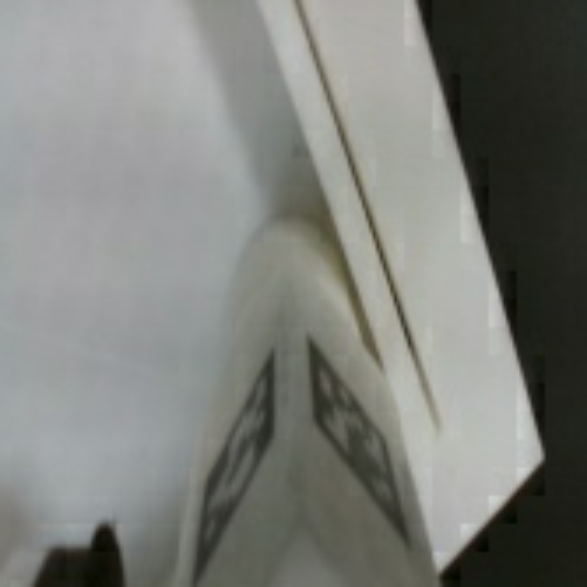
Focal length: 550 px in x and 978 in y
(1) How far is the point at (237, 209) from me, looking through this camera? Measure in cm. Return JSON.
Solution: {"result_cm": 14.9}
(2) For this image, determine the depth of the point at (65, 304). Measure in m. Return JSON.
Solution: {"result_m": 0.151}
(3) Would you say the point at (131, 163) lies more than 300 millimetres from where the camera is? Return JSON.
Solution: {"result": false}
